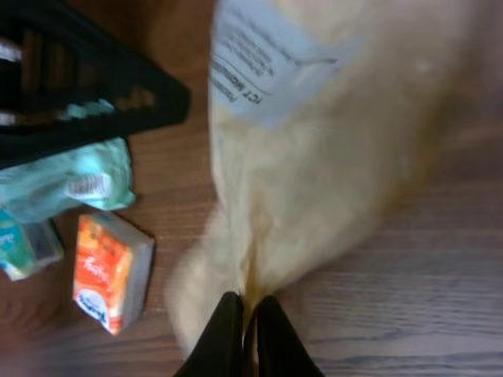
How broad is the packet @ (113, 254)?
About 5.3 cm, judging by the image.
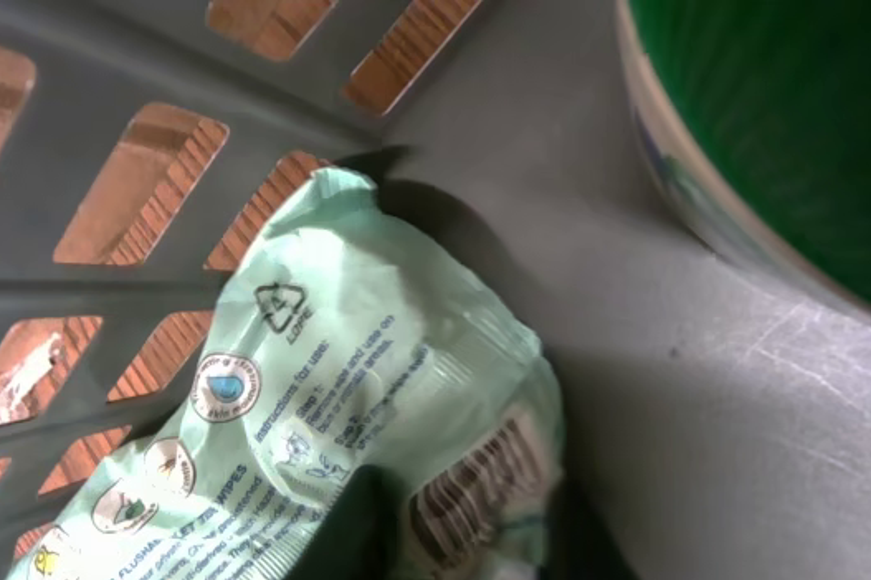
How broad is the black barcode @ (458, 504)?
About 1.0 cm, judging by the image.
